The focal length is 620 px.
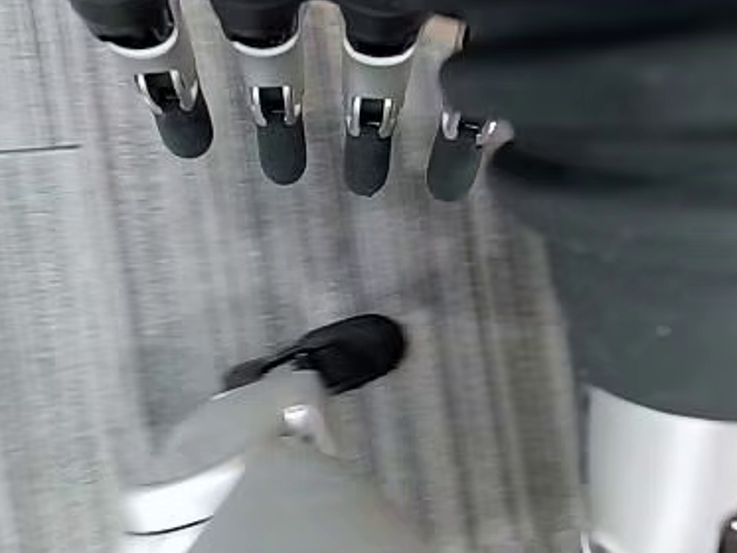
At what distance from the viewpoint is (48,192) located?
545mm

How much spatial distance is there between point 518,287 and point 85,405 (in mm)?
440

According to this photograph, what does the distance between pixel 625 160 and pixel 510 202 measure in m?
0.016

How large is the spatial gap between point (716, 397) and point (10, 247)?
58.5cm

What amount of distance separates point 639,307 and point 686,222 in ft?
0.039

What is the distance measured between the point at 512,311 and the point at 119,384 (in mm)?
395

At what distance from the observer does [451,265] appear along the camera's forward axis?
635 mm

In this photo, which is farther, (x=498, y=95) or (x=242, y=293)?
(x=242, y=293)

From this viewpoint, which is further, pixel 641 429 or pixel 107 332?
pixel 107 332

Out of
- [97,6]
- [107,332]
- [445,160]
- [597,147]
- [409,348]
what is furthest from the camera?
[409,348]

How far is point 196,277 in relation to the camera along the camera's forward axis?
22.45 inches

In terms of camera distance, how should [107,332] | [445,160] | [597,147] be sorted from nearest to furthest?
[597,147] < [445,160] < [107,332]

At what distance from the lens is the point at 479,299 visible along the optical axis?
0.640m

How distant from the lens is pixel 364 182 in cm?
20.0

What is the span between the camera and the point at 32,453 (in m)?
0.521

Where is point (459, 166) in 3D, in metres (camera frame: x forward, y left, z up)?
(0.172, -0.024, 0.029)

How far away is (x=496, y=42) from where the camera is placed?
0.226ft

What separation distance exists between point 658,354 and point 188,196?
54.8 centimetres

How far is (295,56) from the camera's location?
0.154 meters

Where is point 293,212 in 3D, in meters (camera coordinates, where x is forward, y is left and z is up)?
(0.598, 0.074, 0.061)

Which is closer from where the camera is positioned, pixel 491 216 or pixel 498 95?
pixel 498 95

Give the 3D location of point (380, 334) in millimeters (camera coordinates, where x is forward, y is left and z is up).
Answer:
(588, -10, -56)

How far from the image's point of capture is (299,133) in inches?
7.37
